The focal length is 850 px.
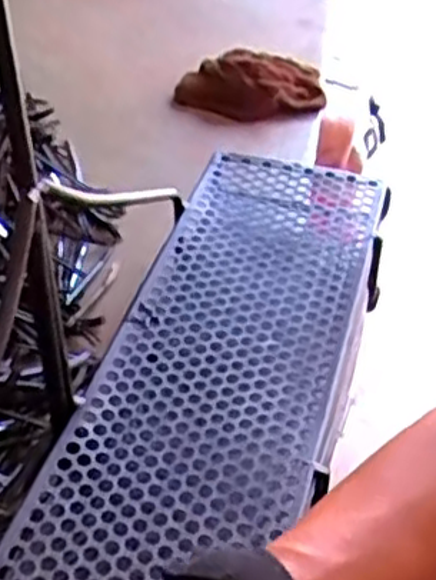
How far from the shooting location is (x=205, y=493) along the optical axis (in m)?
0.455

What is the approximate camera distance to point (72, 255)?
28.08 inches

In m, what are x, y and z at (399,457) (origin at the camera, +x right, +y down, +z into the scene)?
(0.070, 0.065, 0.330)

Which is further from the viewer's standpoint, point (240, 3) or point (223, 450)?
point (240, 3)

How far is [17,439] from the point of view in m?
0.547

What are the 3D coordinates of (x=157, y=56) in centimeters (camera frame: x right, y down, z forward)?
(-6.7, -25.9, 94.9)

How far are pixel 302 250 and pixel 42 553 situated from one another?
27.8cm

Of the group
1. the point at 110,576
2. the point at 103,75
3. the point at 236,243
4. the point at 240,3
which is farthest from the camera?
the point at 240,3

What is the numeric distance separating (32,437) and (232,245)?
0.192 metres

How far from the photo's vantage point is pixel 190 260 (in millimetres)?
593

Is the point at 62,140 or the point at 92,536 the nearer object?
the point at 92,536

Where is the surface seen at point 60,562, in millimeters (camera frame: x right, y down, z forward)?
(-78, 134, 418)

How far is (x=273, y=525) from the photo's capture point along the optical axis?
438mm

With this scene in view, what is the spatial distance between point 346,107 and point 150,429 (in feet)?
2.610

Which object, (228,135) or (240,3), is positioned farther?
(240,3)

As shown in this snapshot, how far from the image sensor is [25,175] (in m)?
0.401

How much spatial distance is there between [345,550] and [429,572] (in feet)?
0.125

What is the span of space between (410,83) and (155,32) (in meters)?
0.330

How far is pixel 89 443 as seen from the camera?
1.561ft

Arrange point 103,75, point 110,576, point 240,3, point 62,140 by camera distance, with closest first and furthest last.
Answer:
point 110,576, point 62,140, point 103,75, point 240,3

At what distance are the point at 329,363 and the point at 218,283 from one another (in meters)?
0.096

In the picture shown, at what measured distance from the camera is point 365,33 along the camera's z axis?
1031mm

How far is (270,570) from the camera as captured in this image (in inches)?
11.06
